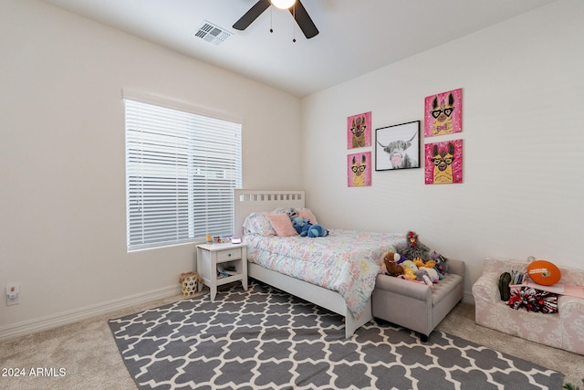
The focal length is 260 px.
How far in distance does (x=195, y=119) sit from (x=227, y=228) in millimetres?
1553

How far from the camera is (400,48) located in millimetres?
3107

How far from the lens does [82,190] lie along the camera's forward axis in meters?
2.55

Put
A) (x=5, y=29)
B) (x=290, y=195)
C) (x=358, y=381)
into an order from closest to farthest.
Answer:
(x=358, y=381) < (x=5, y=29) < (x=290, y=195)

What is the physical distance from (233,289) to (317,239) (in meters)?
1.26

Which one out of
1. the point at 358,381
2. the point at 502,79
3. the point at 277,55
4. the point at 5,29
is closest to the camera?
the point at 358,381

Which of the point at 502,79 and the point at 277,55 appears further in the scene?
the point at 277,55

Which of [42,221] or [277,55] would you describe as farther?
[277,55]

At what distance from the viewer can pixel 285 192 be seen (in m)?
4.30

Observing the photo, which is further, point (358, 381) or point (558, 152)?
point (558, 152)

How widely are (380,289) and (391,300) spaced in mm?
118

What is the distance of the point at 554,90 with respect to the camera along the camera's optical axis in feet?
7.84

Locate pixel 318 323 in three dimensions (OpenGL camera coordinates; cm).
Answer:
(24, -119, -239)

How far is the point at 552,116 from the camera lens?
7.86 ft

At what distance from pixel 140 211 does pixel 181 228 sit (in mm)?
516

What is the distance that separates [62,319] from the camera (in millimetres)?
2420

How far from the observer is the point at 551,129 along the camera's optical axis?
2.40m

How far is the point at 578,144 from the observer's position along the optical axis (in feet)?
7.44

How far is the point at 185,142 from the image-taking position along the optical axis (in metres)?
3.30

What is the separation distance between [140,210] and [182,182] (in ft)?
1.91

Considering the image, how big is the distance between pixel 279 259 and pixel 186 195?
4.80ft

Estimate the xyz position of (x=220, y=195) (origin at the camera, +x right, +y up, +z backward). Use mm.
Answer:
(-1010, 0, -3643)

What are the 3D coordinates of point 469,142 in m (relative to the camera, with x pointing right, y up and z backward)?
(1.95, 0.58, -2.84)
